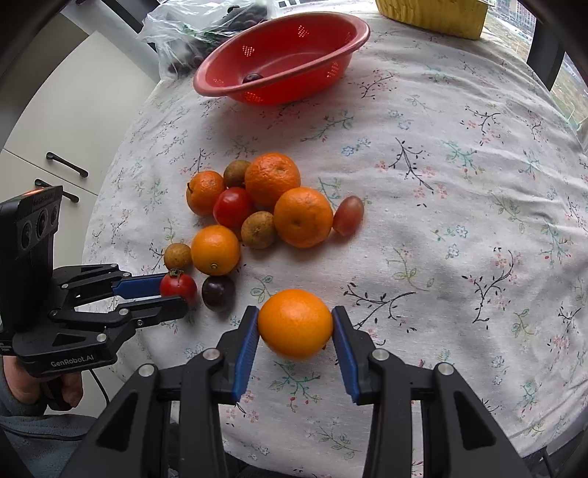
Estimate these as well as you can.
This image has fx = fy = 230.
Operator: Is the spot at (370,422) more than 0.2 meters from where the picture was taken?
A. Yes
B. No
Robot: B. No
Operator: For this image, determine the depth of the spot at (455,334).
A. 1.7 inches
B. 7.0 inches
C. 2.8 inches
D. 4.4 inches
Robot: D. 4.4 inches
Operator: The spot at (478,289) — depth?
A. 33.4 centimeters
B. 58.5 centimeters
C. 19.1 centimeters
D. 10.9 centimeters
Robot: D. 10.9 centimeters
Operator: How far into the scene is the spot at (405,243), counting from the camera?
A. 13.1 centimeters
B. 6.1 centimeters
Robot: A. 13.1 centimeters
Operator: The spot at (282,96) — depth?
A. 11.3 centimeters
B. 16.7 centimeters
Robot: B. 16.7 centimeters
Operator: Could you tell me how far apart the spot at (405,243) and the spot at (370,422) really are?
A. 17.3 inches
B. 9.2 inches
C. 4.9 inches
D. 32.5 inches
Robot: C. 4.9 inches
